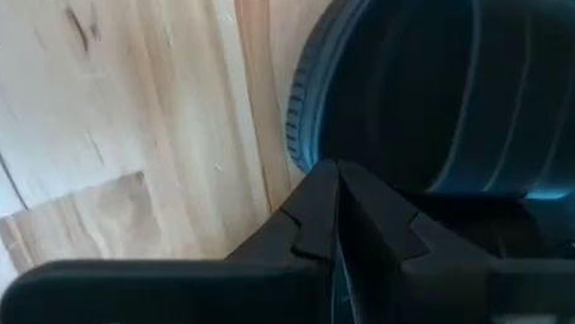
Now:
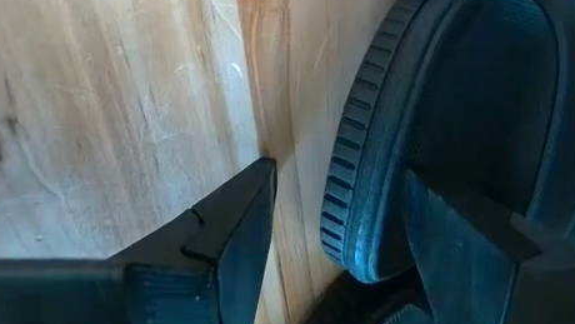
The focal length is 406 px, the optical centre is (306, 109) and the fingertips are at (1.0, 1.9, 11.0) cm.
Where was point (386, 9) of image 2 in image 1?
out of view
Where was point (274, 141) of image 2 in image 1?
[256, 70]
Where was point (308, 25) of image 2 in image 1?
out of view
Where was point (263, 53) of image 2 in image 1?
[248, 10]
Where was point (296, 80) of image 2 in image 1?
[274, 30]
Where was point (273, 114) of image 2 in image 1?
[256, 50]
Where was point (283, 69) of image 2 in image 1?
[263, 22]
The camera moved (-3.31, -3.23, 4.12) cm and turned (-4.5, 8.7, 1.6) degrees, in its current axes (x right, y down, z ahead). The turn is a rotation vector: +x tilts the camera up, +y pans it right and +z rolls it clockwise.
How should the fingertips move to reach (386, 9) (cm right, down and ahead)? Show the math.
Match in image 1: out of view, so can't triangulate
Depth by eye ≈ 11.8 cm
Right of the camera = (x - centre x) × depth / focal length = (386 - 306) × 11.8 / 406 = 2.3 cm
Down from the camera = (y - centre y) × depth / focal length = (9 - 109) × 11.8 / 406 = -2.9 cm
Offset = (right, down, depth) - fingertips = (2.3, -2.9, 11.8) - (1.0, 1.9, 11.0) = (1.3, -4.8, 0.8) cm
If I closed now, would that point be between the fingertips? no
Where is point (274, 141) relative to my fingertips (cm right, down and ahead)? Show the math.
Match in image 1: (256, 70)
Lens distortion: small
Without the rotation = (256, 70) rotated by (4.5, -8.7, -1.6) degrees = (189, 38)
Shift in y = 38 - 141 = -103 px
Pixels from centre = 38 - 109 = -71 px
Depth = (focal length × move down - pixels from centre × move ahead) / shift = (406 × (-3.23) - (-71) × 4.12) / (-103) = (-1311.38 - (-292.52)) / (-103) = -1018.86 / (-103) = 9.9 cm
Right of the camera = (x - centre x) × depth / focal length = (274 - 306) × 9.9 / 406 = -0.8 cm
Down from the camera = (y - centre y) × depth / focal length = (141 - 109) × 9.9 / 406 = 0.8 cm
Offset = (right, down, depth) - fingertips = (-0.8, 0.8, 9.9) - (1.0, 1.9, 11.0) = (-1.8, -1.1, -1.1) cm
If I closed now, would that point be between the fingertips? maybe
